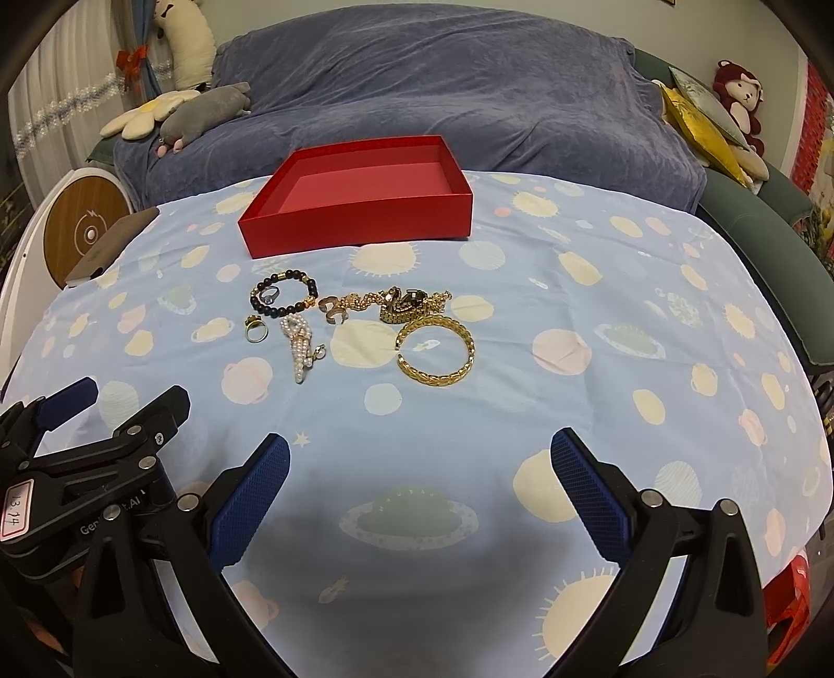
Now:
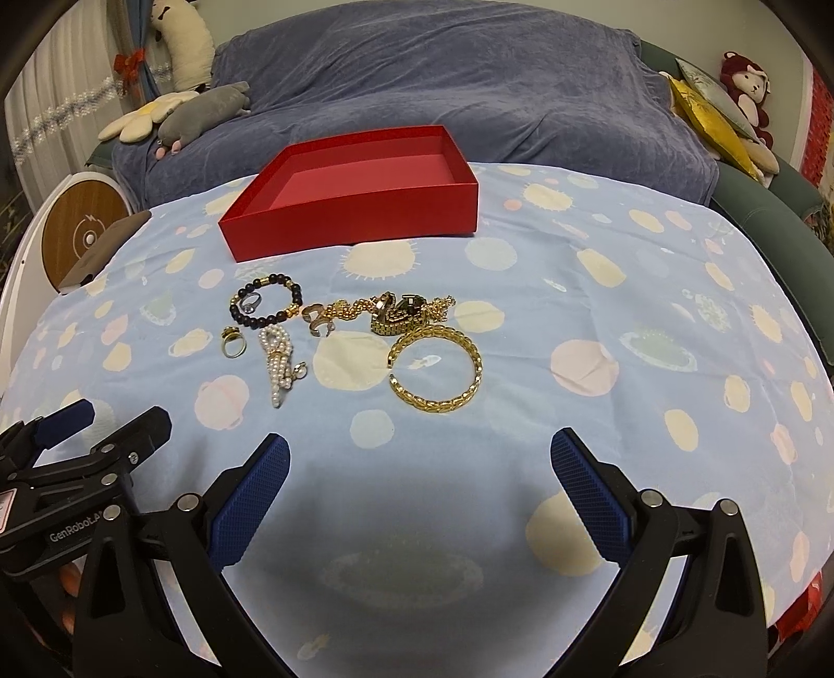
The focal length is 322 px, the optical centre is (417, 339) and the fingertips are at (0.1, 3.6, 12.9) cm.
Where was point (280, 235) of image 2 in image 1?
[294, 236]
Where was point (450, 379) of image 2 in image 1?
[448, 359]
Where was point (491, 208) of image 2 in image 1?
[483, 215]
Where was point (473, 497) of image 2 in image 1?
[468, 457]
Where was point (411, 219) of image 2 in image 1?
[412, 224]
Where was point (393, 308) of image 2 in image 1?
[399, 300]
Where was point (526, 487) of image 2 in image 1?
[514, 449]
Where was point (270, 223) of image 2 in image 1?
[284, 224]
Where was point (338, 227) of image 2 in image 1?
[346, 230]
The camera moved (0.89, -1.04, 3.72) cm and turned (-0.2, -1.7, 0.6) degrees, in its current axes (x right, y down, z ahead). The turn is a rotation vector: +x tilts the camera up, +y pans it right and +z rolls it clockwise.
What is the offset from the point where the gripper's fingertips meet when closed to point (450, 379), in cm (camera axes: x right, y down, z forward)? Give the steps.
In image 1: (448, 359)
Lens distortion: small
With the camera's turn undone = (448, 359) rotated by (0.2, 1.7, -0.6) degrees = (458, 358)
Disparity in y = 358 - 379 = -21 px
Pixels from centre = 358 - 339 = 19 px
Depth = (focal length · move down - pixels from centre · move ahead) / disparity = (322 · (-1.04) - 19 · 3.72) / (-21) = (-334.88 - 70.68) / (-21) = -405.56 / (-21) = 19.3 cm
Right of the camera = (x - centre x) · depth / focal length = (450 - 417) · 19.3 / 322 = 2.0 cm
Down from the camera = (y - centre y) · depth / focal length = (379 - 339) · 19.3 / 322 = 2.4 cm
From the fingertips = (right, down, depth) - fingertips = (2.0, 2.4, 19.3) - (0.1, 3.6, 12.9) = (1.9, -1.2, 6.4) cm
Between the fingers? no
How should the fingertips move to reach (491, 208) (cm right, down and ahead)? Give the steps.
In image 1: (483, 215)
Lens distortion: small
With the camera's turn undone = (483, 215) rotated by (0.2, 1.7, -0.6) degrees = (492, 212)
Disparity in y = 212 - 208 = 4 px, too small to triangulate
Depth by eye ≈ 31.6 cm
Right of the camera ≈ 7.9 cm
Down from the camera ≈ -13.8 cm
From the fingertips = (right, down, depth) - fingertips = (7.9, -13.8, 31.6) - (0.1, 3.6, 12.9) = (7.8, -17.4, 18.7) cm
Between the fingers? no
